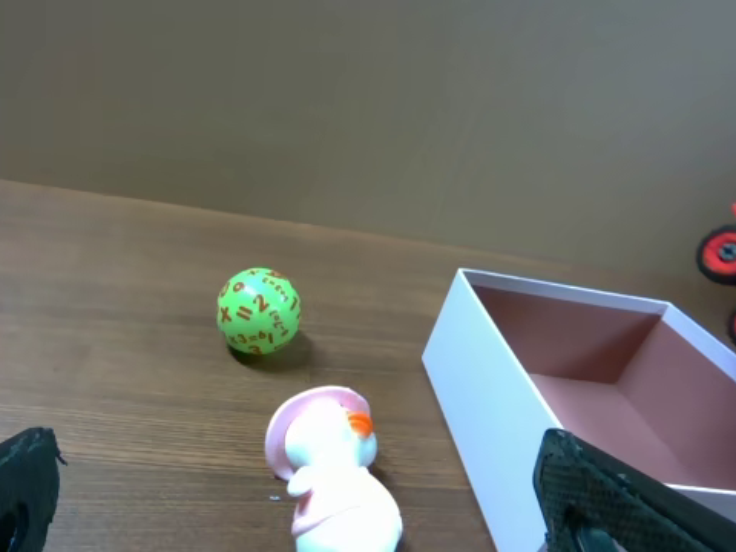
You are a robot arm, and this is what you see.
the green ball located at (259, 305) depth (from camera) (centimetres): 35.2
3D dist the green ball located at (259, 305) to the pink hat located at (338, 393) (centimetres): 9.0
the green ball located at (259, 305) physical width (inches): 2.4
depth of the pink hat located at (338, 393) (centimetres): 29.7
